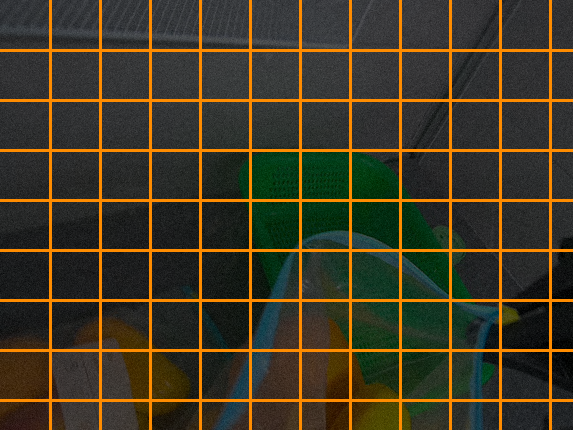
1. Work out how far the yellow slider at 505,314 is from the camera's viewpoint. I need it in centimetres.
22.6 cm
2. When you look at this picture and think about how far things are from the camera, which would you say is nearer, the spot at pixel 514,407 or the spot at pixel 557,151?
the spot at pixel 514,407
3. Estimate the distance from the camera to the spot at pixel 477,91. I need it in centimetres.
81.5 cm
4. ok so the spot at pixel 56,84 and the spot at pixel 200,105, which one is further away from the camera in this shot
the spot at pixel 200,105
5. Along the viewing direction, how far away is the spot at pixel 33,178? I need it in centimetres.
54.6 cm
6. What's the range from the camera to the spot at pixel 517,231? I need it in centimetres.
79.8 cm
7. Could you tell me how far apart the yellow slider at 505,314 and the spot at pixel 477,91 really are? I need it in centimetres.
71.2 cm
